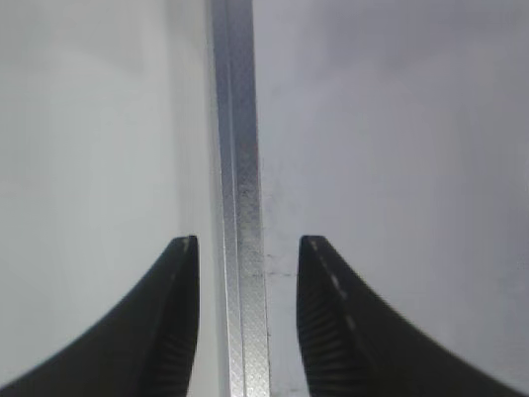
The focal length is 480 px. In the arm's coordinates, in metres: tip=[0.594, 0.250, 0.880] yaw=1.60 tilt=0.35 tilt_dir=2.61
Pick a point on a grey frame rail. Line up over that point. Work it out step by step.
Grey frame rail: pixel (238, 169)
Where the gripper would land: (210, 216)
Gap right in the picture: about 0.012 m
Gap up in the picture: about 0.019 m
Picture right, in the arm's axes = (cos(yaw), sin(yaw)) = (cos(1.60), sin(1.60)) = (-0.029, 1.000)
Picture up, in the arm's axes = (-sin(yaw), cos(yaw)) = (-1.000, -0.029)
Move = gap right * picture right + gap up * picture up = 0.012 * (-0.029, 1.000) + 0.019 * (-1.000, -0.029) = (-0.019, 0.011) m
Target = tip + move = (0.594, 0.250) + (-0.019, 0.011) = (0.575, 0.261) m
Length of the move = sqrt((-0.019)^2 + 0.011^2) = 0.022 m
Already lined up (within 0.02 m)? 0.022 >= 0.02, so no
